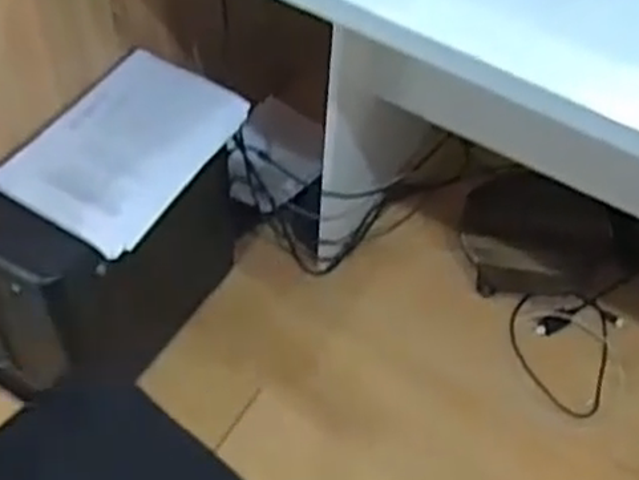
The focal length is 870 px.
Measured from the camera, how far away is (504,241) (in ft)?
5.359

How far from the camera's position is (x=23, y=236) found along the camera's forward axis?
3.820ft

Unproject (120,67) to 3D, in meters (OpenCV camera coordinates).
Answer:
(-0.291, -0.252, 1.311)

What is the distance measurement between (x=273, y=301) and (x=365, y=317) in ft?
0.557

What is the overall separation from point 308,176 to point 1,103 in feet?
2.174

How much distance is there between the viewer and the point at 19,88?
46.74 inches

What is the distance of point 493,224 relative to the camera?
64.91 inches

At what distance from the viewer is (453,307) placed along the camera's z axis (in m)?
1.573

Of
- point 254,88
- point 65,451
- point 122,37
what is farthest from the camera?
point 254,88

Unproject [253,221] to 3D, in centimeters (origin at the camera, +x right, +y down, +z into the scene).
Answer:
(-12.2, -3.3, 162.6)

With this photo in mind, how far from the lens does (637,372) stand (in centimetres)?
148.3

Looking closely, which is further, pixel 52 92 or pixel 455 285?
pixel 455 285

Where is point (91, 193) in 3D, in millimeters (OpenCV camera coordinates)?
(-306, -61, 1189)

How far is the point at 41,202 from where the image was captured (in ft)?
3.857

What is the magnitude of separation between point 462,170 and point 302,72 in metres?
0.409

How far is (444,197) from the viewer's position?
1665 millimetres

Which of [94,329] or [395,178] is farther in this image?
[395,178]

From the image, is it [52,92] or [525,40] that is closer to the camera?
[525,40]

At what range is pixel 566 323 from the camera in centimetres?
154.3

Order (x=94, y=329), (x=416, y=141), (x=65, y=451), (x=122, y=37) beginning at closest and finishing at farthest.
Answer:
(x=65, y=451) < (x=94, y=329) < (x=122, y=37) < (x=416, y=141)

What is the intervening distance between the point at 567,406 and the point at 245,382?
56.6 cm

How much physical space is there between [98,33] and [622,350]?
1.003 meters

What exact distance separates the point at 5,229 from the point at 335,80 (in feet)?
1.639
